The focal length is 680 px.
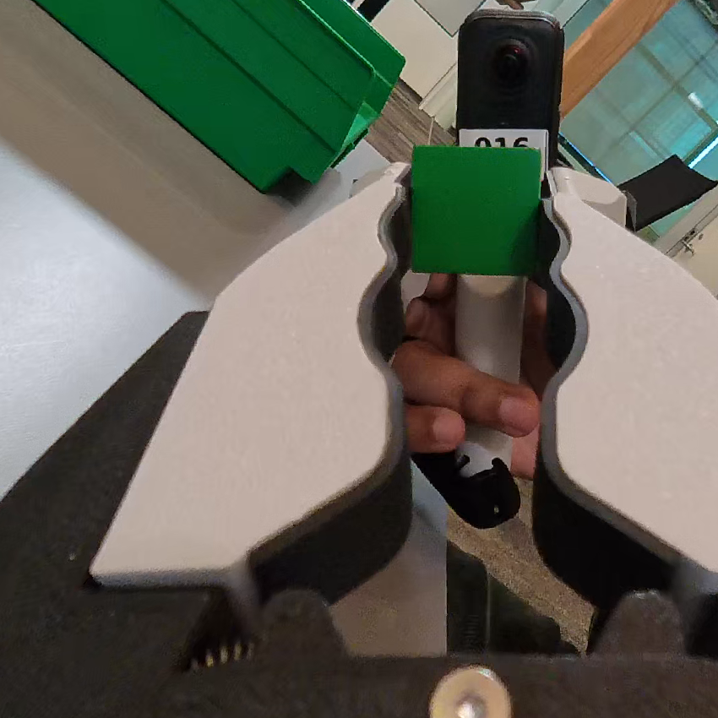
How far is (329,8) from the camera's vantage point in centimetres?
53.1

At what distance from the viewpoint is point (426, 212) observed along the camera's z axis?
5.18 inches

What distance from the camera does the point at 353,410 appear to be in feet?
0.272

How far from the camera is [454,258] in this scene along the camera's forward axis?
0.134 m

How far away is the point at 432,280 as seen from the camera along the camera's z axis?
0.856 ft

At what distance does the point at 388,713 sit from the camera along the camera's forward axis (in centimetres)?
5.5

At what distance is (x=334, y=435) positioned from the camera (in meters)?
0.080

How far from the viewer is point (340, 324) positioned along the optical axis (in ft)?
0.309

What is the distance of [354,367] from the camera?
88mm
